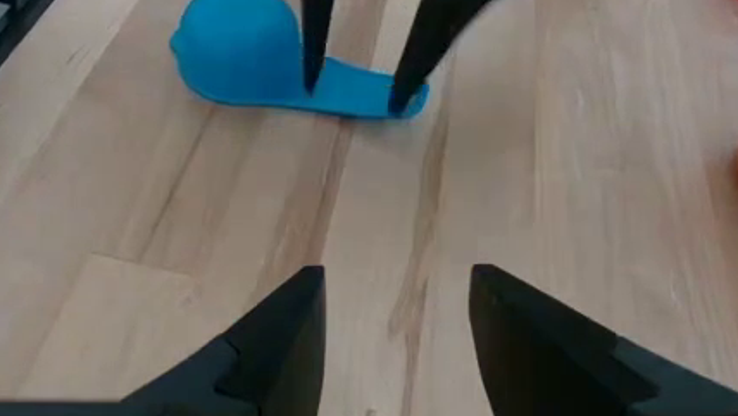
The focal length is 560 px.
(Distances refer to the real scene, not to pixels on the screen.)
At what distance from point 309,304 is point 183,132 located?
0.659 feet

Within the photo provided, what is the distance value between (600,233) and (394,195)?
98mm

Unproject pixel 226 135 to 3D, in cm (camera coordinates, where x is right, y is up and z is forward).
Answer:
(-6.9, 3.5, 26.6)

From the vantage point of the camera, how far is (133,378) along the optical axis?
202 millimetres

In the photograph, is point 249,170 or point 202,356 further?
point 249,170

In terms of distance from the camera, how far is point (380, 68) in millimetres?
305

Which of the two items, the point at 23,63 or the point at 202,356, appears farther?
the point at 23,63

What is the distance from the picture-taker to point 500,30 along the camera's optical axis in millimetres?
336

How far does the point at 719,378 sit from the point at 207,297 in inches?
8.23

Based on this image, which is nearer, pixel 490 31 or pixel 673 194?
pixel 673 194

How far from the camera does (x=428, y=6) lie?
218mm

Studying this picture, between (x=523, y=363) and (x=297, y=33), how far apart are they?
227 millimetres

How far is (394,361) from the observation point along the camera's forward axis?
21.9 cm

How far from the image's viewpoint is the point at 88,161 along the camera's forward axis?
24.8cm

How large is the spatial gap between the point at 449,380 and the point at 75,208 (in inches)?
6.71

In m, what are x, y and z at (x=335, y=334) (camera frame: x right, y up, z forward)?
(-0.014, -0.049, 0.221)

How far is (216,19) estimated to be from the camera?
258 mm

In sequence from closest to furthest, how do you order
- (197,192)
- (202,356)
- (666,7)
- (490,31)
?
(202,356), (197,192), (490,31), (666,7)

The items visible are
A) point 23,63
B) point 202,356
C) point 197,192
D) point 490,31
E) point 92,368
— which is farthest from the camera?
point 490,31

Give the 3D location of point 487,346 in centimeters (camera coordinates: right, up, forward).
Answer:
(2.0, -2.4, 9.8)

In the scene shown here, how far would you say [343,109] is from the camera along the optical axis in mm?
279

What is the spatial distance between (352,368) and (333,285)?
3.5cm

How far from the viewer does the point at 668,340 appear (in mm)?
241
